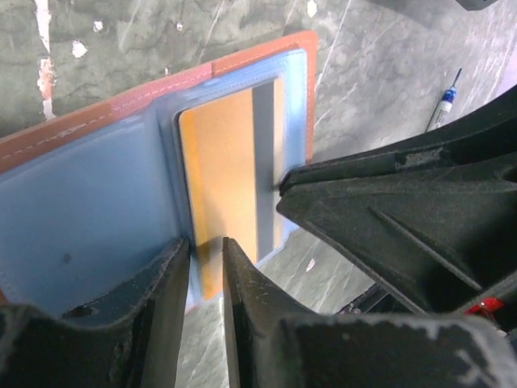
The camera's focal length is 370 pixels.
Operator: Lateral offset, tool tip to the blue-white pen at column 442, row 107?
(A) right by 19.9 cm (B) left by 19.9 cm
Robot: A
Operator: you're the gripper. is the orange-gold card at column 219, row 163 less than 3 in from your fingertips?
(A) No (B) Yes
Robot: B
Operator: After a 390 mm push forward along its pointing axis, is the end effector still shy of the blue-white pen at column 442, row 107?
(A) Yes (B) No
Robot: B
